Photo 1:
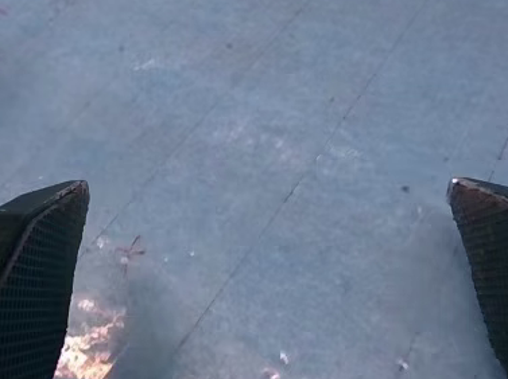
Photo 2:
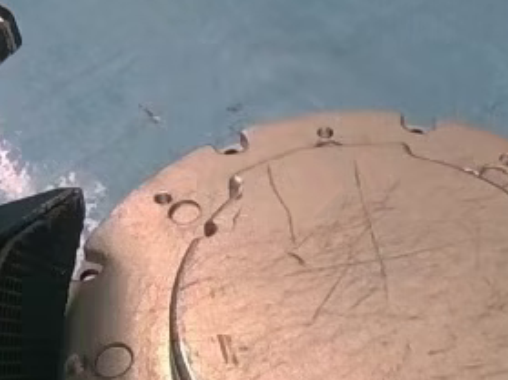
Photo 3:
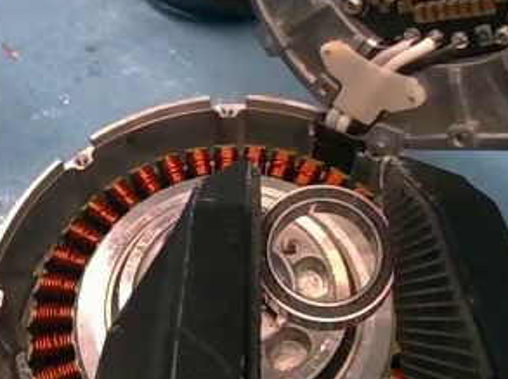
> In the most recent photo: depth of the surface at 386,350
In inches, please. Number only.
5.0
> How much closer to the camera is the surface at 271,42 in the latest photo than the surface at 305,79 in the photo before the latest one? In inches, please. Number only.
2.2
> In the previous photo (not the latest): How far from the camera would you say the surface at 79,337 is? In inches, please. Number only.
3.8
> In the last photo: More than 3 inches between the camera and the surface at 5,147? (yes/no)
Yes.
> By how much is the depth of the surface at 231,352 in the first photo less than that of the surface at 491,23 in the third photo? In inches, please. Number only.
1.0
